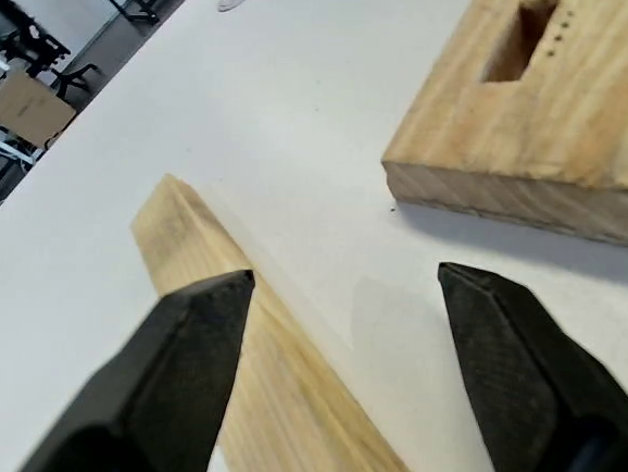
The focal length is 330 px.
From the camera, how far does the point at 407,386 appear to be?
0.340 ft

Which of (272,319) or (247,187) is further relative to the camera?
(247,187)

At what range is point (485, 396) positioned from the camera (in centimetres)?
6.7

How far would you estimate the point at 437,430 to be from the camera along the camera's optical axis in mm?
94

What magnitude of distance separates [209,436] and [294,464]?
0.04m

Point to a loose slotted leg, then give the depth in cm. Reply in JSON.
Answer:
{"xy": [255, 387], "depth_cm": 11.4}

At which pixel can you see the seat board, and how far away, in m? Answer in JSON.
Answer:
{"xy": [550, 126], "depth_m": 0.092}

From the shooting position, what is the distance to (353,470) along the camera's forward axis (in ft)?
0.28

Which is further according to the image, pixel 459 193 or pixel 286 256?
pixel 286 256

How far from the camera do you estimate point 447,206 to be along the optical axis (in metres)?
0.12

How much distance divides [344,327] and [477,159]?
7.5 cm

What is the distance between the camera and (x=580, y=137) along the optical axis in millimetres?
86

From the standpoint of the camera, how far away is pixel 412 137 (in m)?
0.12

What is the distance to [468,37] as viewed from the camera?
0.431 feet

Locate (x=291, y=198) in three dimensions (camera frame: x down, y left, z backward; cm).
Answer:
(-2.0, 1.2, -18.1)

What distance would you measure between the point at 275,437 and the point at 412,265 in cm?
7.7

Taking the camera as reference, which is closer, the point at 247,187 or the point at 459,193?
the point at 459,193

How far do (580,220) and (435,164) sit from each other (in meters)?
0.04

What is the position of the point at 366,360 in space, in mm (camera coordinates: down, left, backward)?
(45, -19, -115)
